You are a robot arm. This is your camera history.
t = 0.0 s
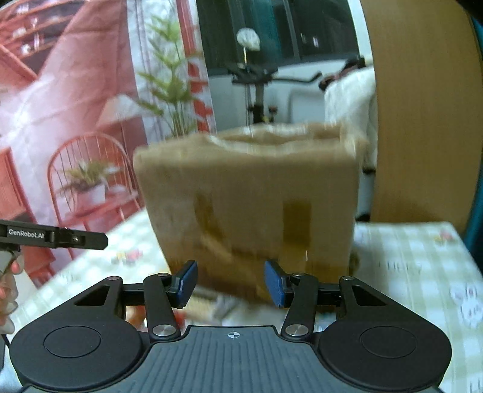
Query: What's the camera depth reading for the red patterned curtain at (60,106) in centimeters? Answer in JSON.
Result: {"result_cm": 68.2}
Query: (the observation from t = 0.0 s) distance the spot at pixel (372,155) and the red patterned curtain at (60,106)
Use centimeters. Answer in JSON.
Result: {"result_cm": 126.1}
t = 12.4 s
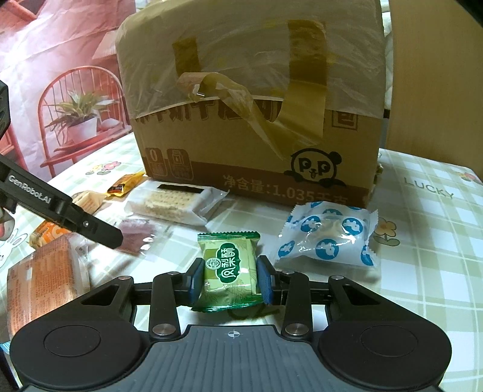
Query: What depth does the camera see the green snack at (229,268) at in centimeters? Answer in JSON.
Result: {"result_cm": 13.4}
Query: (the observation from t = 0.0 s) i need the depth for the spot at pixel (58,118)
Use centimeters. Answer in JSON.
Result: {"result_cm": 69.3}
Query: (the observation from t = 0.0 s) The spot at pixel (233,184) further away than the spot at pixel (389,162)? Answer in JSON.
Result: {"result": false}
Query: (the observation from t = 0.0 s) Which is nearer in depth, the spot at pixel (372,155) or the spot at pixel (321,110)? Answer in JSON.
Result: {"result": "spot at pixel (372,155)"}
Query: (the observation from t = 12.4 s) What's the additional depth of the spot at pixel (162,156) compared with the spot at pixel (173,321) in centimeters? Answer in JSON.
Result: {"result_cm": 21.0}
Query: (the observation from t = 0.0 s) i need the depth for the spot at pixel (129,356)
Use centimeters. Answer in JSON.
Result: {"result_cm": 4.3}
